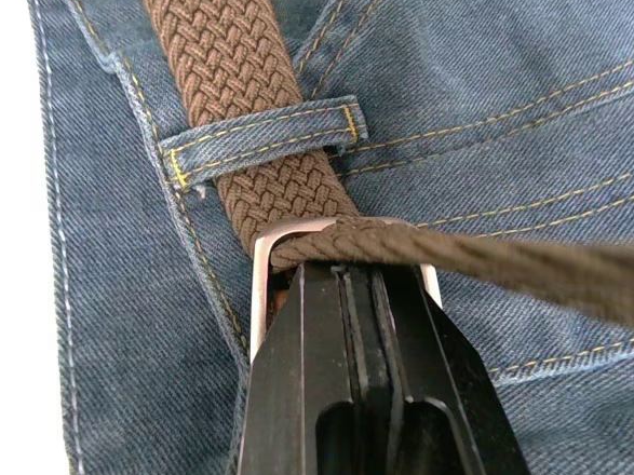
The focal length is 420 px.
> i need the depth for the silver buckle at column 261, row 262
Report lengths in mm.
85 mm.
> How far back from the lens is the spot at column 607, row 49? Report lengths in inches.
I'd estimate 4.8 in.
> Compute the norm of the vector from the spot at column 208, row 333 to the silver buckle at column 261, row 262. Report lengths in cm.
My estimate is 2.4 cm.
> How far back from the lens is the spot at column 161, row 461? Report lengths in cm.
8.7 cm or so.
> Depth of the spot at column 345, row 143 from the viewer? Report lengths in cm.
Close to 10.8 cm.
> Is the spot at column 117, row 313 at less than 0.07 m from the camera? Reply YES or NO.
NO.
